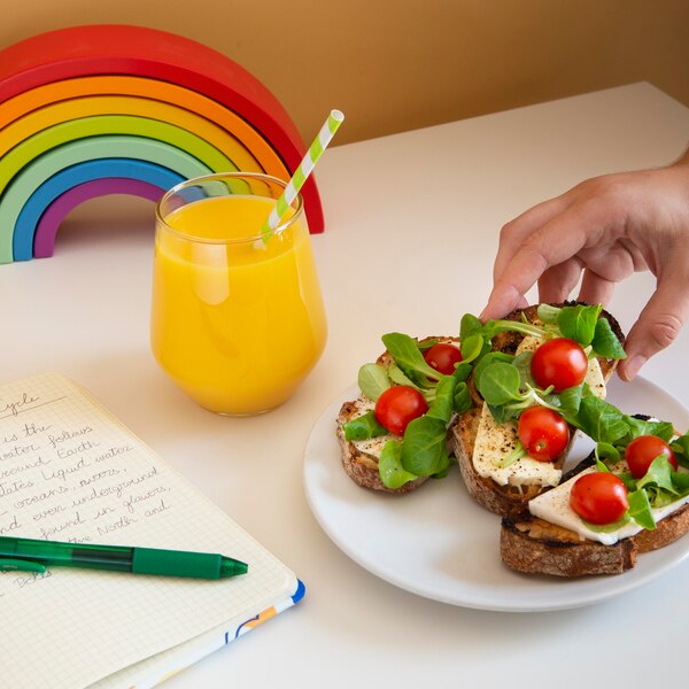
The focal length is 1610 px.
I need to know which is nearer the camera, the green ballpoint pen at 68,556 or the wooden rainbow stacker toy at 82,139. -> I'd say the green ballpoint pen.
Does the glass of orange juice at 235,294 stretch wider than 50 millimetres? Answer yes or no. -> yes
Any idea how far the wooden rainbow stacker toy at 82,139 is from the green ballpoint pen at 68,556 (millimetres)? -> About 314 millimetres.
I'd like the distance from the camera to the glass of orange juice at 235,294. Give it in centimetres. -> The glass of orange juice at 235,294 sits about 75.8 centimetres away.
